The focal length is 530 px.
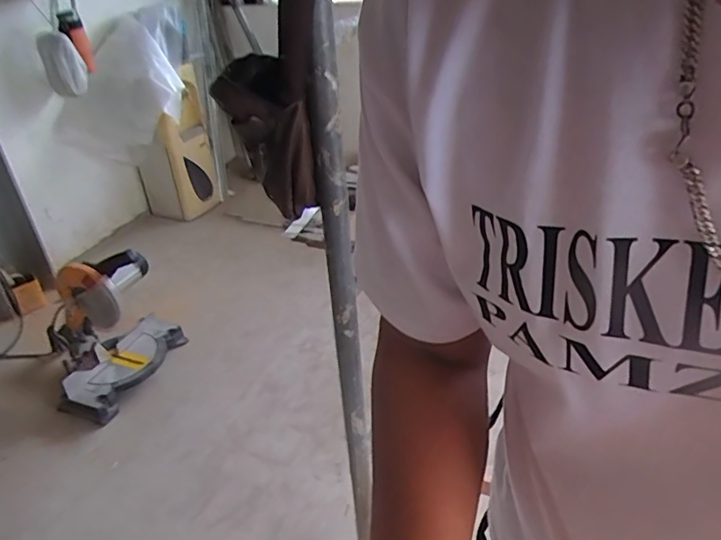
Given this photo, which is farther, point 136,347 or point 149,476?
point 136,347

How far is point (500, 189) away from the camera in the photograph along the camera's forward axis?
24.7 centimetres

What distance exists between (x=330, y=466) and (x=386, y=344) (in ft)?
4.18

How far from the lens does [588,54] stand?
0.655 feet

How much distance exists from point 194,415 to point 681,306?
174.5 centimetres

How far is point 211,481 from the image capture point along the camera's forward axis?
1552 mm

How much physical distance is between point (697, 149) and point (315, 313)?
2120mm

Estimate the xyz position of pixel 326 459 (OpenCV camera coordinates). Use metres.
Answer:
(-0.102, 0.577, 1.618)

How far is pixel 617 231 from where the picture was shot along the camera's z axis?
20.9cm

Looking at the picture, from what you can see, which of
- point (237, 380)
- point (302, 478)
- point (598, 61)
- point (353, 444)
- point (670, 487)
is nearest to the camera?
point (598, 61)

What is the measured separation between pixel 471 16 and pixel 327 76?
485mm

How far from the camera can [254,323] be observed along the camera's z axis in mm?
2195

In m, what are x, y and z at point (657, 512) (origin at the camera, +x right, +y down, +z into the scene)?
(0.139, 0.114, 0.249)

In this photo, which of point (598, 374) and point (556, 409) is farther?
point (556, 409)

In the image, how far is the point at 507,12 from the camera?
0.22 m

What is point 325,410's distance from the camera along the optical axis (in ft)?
5.74

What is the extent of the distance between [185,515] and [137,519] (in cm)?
12.7

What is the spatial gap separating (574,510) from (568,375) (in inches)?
4.44

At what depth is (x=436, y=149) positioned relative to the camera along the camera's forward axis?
0.26 meters

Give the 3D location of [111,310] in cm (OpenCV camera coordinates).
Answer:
(-82.8, 13.6, 176.9)

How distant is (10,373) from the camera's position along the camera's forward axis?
6.547 feet

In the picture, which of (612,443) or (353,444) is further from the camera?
(353,444)

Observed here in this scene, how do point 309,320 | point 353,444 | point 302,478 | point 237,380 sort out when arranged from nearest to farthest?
1. point 353,444
2. point 302,478
3. point 237,380
4. point 309,320
